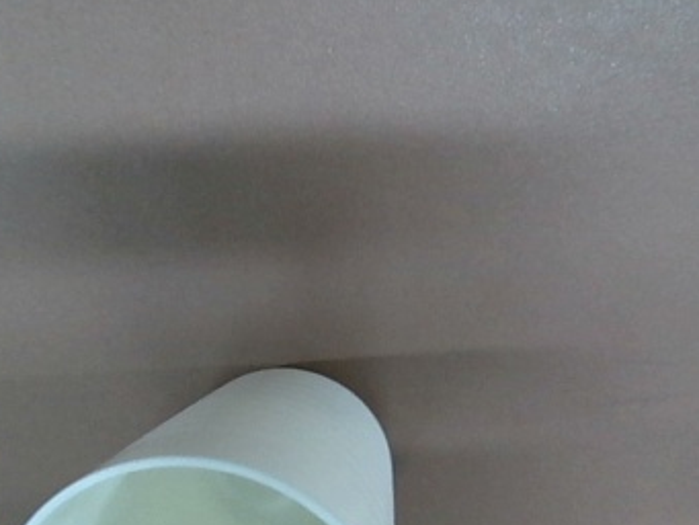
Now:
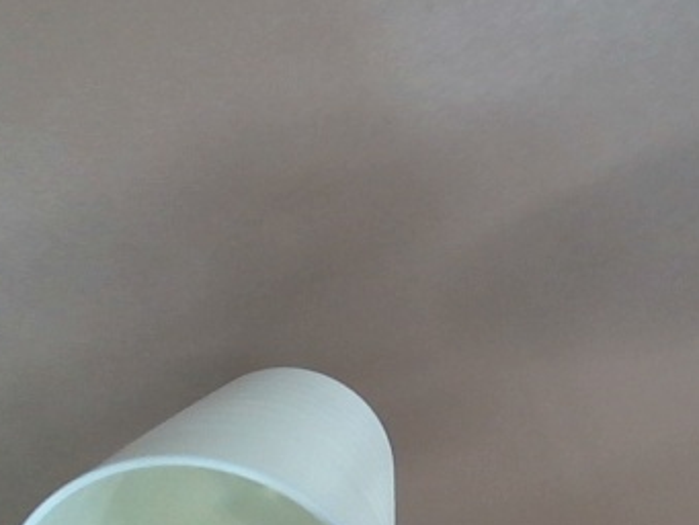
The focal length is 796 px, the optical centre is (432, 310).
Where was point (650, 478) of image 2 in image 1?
out of view
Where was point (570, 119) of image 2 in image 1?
out of view
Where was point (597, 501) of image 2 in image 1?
out of view
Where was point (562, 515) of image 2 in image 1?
out of view
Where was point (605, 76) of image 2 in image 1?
out of view
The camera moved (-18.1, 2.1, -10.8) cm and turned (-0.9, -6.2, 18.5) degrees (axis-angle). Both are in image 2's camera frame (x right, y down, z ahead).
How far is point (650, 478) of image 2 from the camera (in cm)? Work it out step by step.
Match in image 1: out of view, so can't triangulate
Depth ≈ 34.7 cm
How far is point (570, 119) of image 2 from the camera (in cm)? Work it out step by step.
Match in image 1: out of view, so can't triangulate
Depth ≈ 30.5 cm
